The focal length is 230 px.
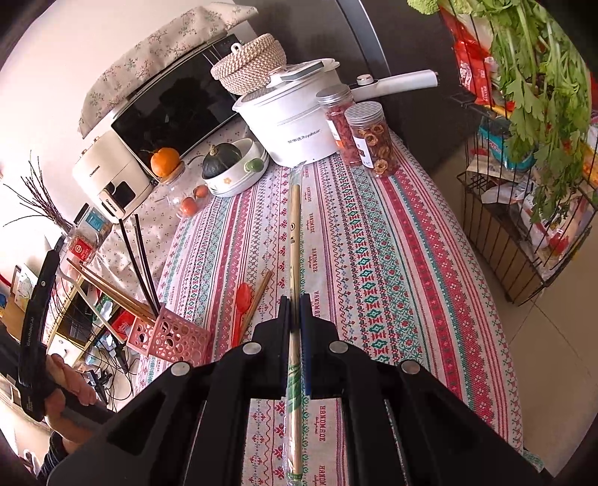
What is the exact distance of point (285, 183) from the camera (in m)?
0.46

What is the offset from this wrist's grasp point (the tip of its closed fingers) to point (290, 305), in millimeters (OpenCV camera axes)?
(-3, -7, -17)

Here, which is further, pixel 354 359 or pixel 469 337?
pixel 469 337

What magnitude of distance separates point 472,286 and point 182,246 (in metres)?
0.55

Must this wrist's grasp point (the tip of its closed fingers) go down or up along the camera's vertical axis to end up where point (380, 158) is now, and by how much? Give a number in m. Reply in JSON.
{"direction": "up", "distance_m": 0.174}

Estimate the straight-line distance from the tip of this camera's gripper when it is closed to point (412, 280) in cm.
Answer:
16.6

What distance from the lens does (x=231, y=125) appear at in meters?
0.64

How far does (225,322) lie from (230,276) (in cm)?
8.4

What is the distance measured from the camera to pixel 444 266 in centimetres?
21.7

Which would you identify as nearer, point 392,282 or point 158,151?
point 392,282

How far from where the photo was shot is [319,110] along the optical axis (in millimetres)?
349

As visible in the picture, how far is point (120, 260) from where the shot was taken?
66.1 centimetres

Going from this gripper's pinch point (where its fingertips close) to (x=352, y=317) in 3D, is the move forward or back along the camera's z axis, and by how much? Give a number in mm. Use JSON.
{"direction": "forward", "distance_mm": 114}

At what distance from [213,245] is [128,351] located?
3.045 feet

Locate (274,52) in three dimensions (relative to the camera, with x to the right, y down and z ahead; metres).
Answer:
(-0.043, -0.403, 0.350)

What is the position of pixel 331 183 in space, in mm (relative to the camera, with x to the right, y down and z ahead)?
(65, -113, 395)

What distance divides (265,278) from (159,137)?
53.2 cm

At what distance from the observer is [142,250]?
215 millimetres

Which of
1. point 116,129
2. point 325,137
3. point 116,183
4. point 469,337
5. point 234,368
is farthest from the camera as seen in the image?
point 116,183

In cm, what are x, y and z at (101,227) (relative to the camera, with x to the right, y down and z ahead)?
(-70.8, -7.2, 61.8)

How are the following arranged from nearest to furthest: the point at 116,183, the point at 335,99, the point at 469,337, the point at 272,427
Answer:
the point at 469,337 < the point at 272,427 < the point at 335,99 < the point at 116,183

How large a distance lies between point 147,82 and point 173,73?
77 mm

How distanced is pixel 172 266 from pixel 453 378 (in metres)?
0.55

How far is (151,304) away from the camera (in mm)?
240

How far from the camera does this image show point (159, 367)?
323 mm

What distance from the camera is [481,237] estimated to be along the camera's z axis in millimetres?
387

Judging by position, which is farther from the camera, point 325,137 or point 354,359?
point 325,137
